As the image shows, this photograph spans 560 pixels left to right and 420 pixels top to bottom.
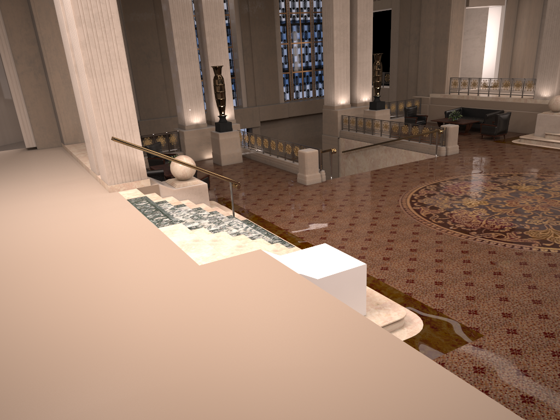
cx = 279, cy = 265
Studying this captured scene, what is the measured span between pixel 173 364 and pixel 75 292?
72.6 inches

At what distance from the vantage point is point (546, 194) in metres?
10.0

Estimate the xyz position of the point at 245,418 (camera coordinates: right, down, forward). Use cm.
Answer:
(-22, 97, 304)

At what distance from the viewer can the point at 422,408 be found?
3.03 m

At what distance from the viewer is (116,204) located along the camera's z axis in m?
7.81

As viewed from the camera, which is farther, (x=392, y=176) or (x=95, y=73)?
(x=392, y=176)

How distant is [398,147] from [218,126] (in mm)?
5729

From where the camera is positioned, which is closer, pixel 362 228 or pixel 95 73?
pixel 95 73

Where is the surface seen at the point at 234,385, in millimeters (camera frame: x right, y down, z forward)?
(-314, 835, 3354)

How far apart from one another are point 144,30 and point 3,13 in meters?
8.59

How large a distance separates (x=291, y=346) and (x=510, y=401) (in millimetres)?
2231

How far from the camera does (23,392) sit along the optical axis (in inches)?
135

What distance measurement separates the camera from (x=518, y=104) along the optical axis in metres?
16.4

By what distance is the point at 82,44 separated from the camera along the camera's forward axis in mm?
7582

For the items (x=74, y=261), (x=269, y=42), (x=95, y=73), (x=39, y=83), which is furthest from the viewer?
(x=269, y=42)

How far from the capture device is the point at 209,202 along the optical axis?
951cm

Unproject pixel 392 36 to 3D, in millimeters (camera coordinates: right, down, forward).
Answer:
(4916, -9965, 20972)

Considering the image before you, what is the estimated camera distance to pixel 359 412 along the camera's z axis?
3028mm

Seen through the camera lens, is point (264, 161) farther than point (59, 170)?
Yes

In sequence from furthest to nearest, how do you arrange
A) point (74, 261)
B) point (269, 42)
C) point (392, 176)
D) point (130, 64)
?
point (269, 42) > point (130, 64) > point (392, 176) > point (74, 261)

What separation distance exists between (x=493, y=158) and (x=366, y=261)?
786 cm

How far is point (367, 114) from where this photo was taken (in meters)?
17.2

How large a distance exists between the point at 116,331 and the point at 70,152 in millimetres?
9539
